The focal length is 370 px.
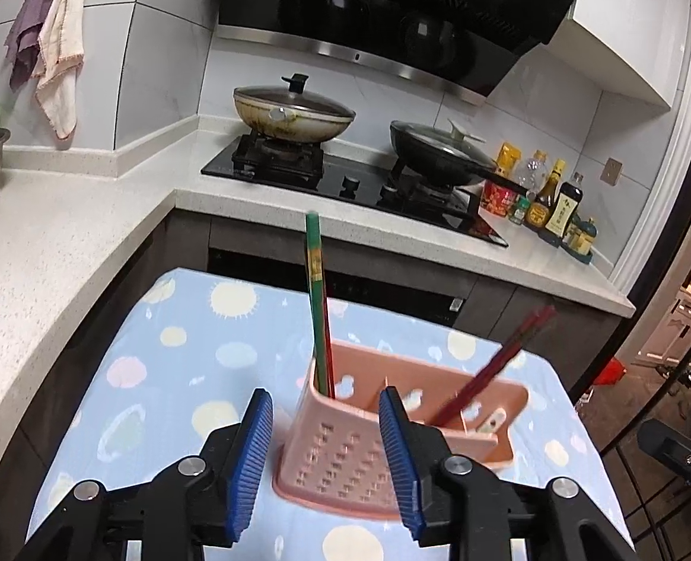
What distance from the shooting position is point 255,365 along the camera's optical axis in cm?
39.3

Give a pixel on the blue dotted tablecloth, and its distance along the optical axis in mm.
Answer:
(181, 366), 358 mm

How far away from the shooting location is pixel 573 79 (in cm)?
105.9

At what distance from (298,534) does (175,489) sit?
0.807 ft

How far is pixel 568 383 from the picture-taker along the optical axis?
3.519 feet

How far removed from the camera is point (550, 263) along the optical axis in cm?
91.5

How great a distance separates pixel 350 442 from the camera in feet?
0.73

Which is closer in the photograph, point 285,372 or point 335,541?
point 335,541

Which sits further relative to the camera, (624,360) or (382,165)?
(624,360)

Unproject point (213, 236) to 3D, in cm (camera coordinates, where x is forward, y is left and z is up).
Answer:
(69.2, 26.1, 8.9)

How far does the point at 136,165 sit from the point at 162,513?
2.597ft

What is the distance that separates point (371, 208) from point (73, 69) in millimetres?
697

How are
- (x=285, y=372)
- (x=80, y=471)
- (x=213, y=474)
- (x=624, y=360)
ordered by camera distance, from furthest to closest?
(x=624, y=360), (x=285, y=372), (x=80, y=471), (x=213, y=474)

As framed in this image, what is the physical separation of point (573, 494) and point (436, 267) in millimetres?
736

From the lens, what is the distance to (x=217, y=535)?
0.193 ft

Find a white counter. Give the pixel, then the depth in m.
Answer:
[26, 248], 0.345 m

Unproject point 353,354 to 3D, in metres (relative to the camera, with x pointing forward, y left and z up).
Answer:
(0.263, -0.006, -0.054)

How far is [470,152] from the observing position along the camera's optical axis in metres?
0.89

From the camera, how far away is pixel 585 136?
1.18 metres

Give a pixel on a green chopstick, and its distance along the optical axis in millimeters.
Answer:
(317, 296), 219 millimeters

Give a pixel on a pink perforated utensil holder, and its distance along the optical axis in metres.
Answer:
(353, 450), 0.228 metres
